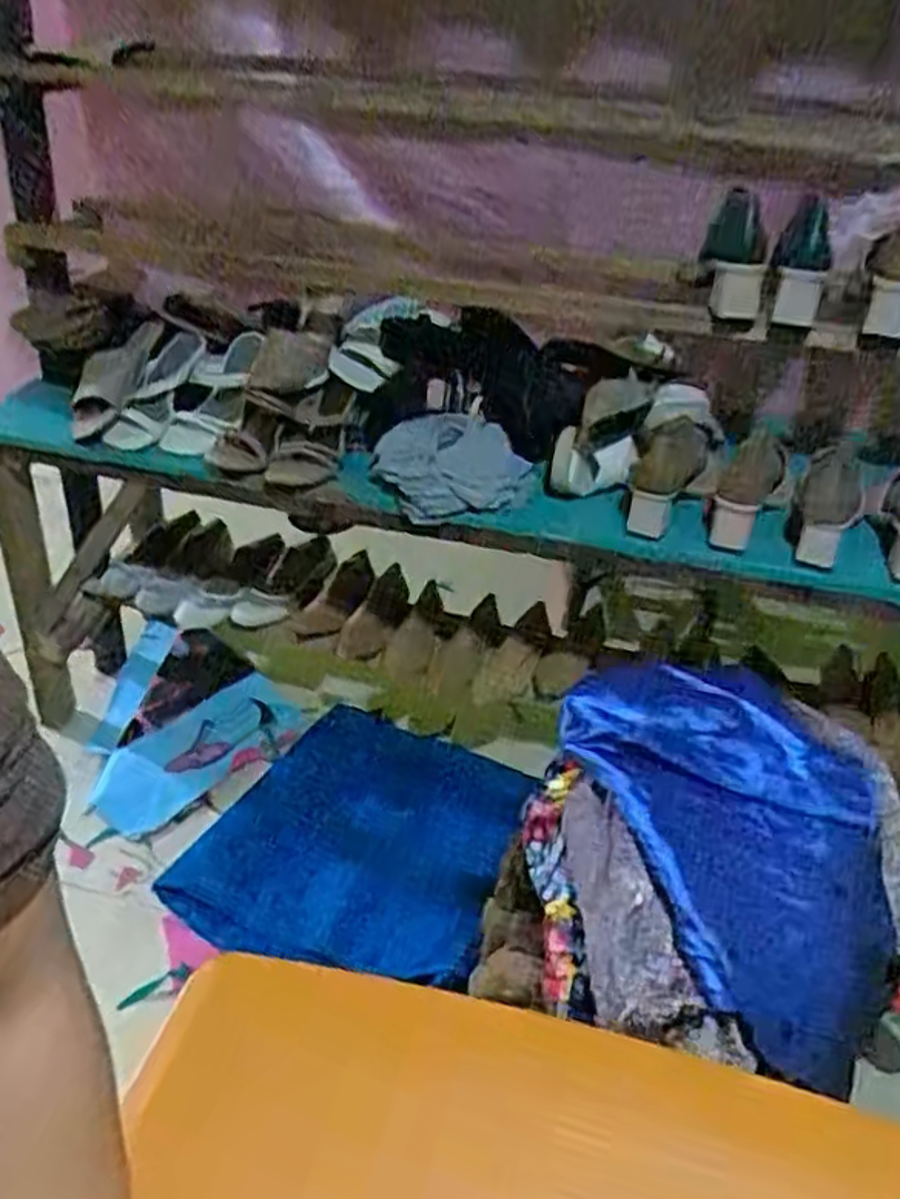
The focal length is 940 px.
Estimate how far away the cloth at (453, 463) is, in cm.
125.5
